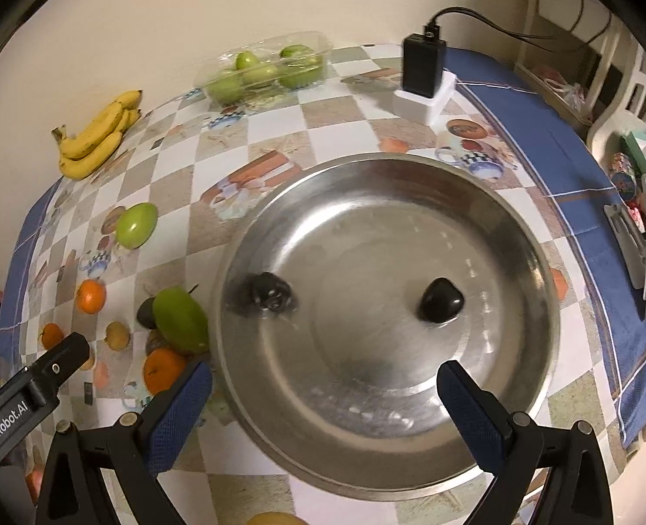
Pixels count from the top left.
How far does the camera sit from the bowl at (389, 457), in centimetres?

12.8

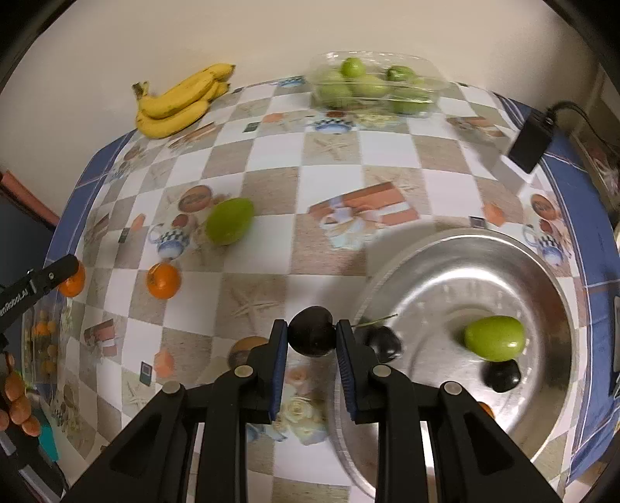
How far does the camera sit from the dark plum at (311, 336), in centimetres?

11.8

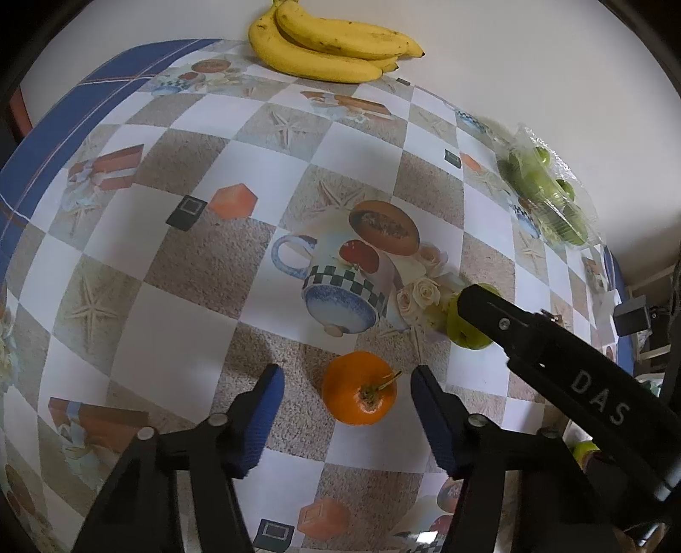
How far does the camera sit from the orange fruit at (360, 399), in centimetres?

10.9

